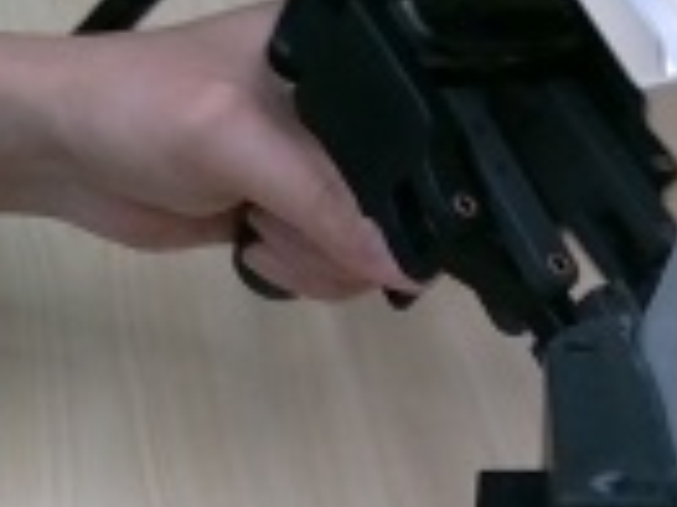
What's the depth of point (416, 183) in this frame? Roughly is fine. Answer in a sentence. I'd say 229 millimeters.
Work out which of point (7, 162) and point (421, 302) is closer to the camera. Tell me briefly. Point (7, 162), by the look of it.
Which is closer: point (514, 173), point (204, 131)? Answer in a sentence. I'd say point (514, 173).
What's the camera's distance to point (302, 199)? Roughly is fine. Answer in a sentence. It's about 270 millimeters away.
